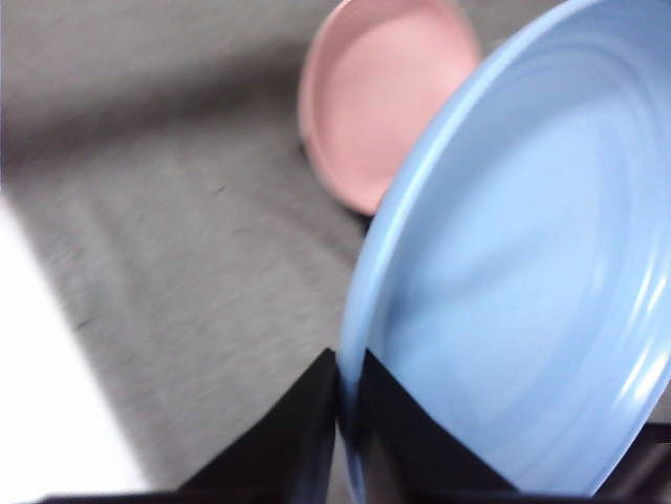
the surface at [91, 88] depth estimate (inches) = 17.1
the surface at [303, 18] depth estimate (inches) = 21.4
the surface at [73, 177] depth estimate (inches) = 15.7
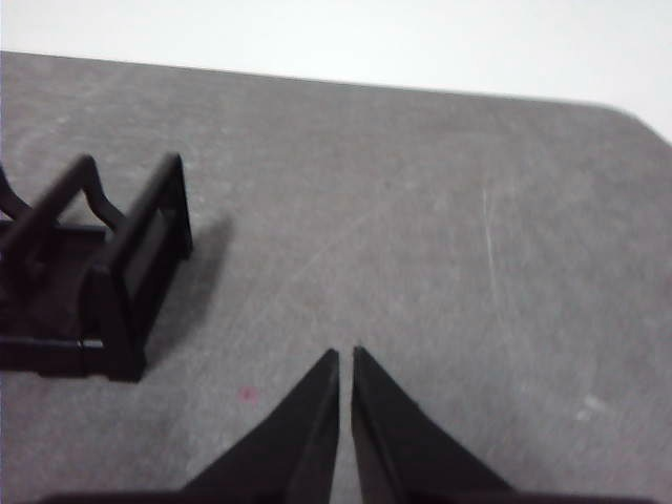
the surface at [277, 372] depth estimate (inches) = 10.5
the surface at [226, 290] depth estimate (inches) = 12.5
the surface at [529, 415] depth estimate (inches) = 10.2
